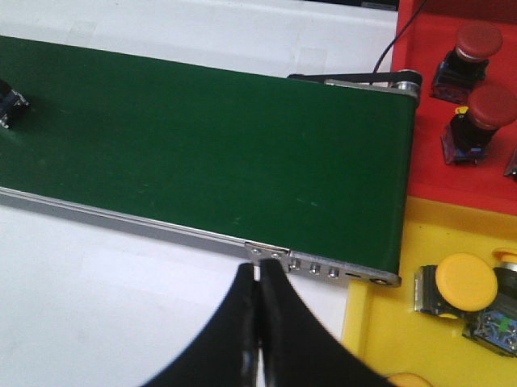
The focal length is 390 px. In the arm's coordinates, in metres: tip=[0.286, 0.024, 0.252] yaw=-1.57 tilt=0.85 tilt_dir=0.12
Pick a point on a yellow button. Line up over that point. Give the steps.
Yellow button: pixel (465, 278)
Spot straight below the gripper: (296, 346)
Gap right in the picture ≈ 0.113 m
Gap up in the picture ≈ 0.036 m
Picture right, in the arm's axes = (cos(yaw), sin(yaw)) = (cos(-1.57), sin(-1.57)) = (0.001, -1.000)
Picture up, in the arm's axes = (-sin(yaw), cos(yaw)) = (1.000, 0.001)
Move = gap right * picture right + gap up * picture up = 0.113 * (0.001, -1.000) + 0.036 * (1.000, 0.001) = (0.036, -0.113) m
Target = tip + move = (0.286, 0.024) + (0.036, -0.113) = (0.322, -0.089) m
Length of the move = sqrt(0.036^2 + (-0.113)^2) = 0.119 m
Lined up before the move (within 0.02 m)? 0.119 >= 0.02, so no
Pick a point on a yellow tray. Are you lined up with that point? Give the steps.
Yellow tray: pixel (397, 339)
Spot straight below the gripper: (296, 346)
Gap right in the picture ≈ 0.077 m
Gap up in the picture ≈ 0.009 m
Picture right, in the arm's axes = (cos(yaw), sin(yaw)) = (cos(-1.57), sin(-1.57)) = (0.001, -1.000)
Picture up, in the arm's axes = (-sin(yaw), cos(yaw)) = (1.000, 0.001)
Move = gap right * picture right + gap up * picture up = 0.077 * (0.001, -1.000) + 0.009 * (1.000, 0.001) = (0.009, -0.077) m
Target = tip + move = (0.286, 0.024) + (0.009, -0.077) = (0.295, -0.053) m
Length of the move = sqrt(0.009^2 + (-0.077)^2) = 0.078 m
Lined up (within 0.02 m)? 0.078 >= 0.02, so no
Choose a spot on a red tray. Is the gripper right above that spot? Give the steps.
Red tray: pixel (480, 185)
Spot straight below the gripper: (296, 346)
Gap right in the picture ≈ 0.173 m
Gap up in the picture ≈ 0.136 m
Picture right, in the arm's axes = (cos(yaw), sin(yaw)) = (cos(-1.57), sin(-1.57)) = (0.001, -1.000)
Picture up, in the arm's axes = (-sin(yaw), cos(yaw)) = (1.000, 0.001)
Move = gap right * picture right + gap up * picture up = 0.173 * (0.001, -1.000) + 0.136 * (1.000, 0.001) = (0.136, -0.173) m
Target = tip + move = (0.286, 0.024) + (0.136, -0.173) = (0.422, -0.149) m
Length of the move = sqrt(0.136^2 + (-0.173)^2) = 0.220 m
Lined up (within 0.02 m)? 0.220 >= 0.02, so no
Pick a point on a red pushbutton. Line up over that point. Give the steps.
Red pushbutton: pixel (478, 38)
Spot straight below the gripper: (296, 346)
Gap right in the picture ≈ 0.167 m
Gap up in the picture ≈ 0.230 m
Picture right, in the arm's axes = (cos(yaw), sin(yaw)) = (cos(-1.57), sin(-1.57)) = (0.001, -1.000)
Picture up, in the arm's axes = (-sin(yaw), cos(yaw)) = (1.000, 0.001)
Move = gap right * picture right + gap up * picture up = 0.167 * (0.001, -1.000) + 0.230 * (1.000, 0.001) = (0.230, -0.167) m
Target = tip + move = (0.286, 0.024) + (0.230, -0.167) = (0.516, -0.143) m
Length of the move = sqrt(0.230^2 + (-0.167)^2) = 0.284 m
Lined up before the move (within 0.02 m)? 0.284 >= 0.02, so no
